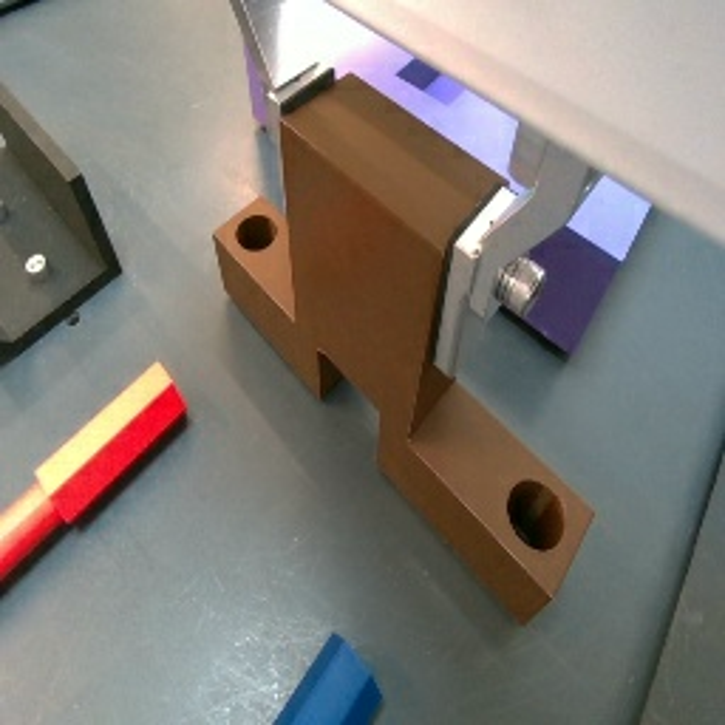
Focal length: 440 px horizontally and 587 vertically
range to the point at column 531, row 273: 11 cm
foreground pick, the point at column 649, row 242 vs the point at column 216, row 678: the point at column 216, row 678
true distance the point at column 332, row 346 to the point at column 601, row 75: 12 cm
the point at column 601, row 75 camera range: 6 cm
